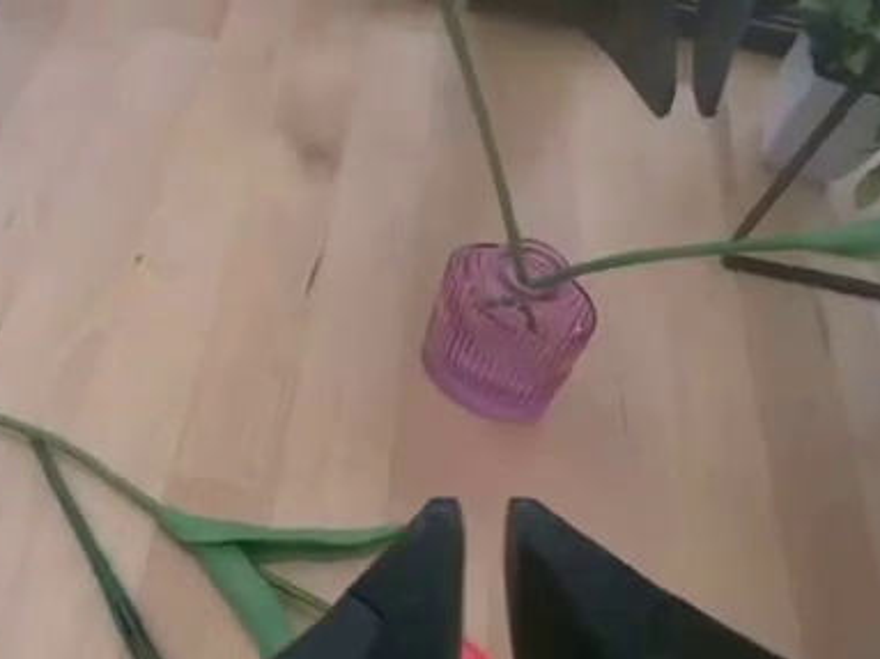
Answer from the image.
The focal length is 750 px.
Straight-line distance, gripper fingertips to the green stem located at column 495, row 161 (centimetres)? 37.4
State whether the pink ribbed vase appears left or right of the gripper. right
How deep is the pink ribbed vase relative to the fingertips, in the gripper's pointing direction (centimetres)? 20.6
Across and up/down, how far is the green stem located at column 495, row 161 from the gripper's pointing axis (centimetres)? right by 4.3, up by 3.7
